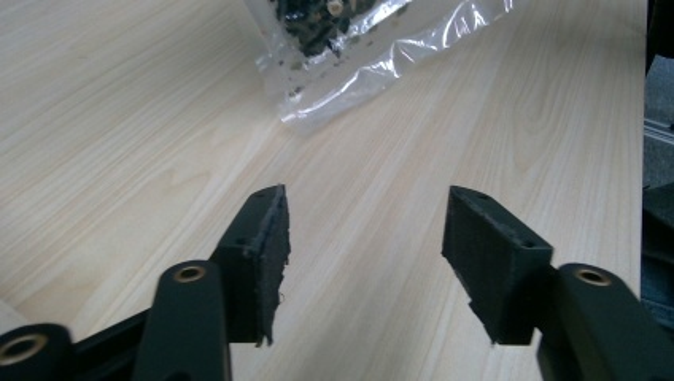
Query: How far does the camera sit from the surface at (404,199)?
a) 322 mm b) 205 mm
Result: b)
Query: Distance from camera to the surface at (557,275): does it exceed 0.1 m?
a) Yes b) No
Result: b)
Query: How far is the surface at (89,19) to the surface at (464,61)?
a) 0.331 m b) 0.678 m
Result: a)
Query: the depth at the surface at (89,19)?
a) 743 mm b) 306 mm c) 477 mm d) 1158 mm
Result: b)
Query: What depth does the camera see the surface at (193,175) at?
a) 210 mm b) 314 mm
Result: a)
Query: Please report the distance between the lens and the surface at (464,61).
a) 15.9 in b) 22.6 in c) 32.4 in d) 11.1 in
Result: d)
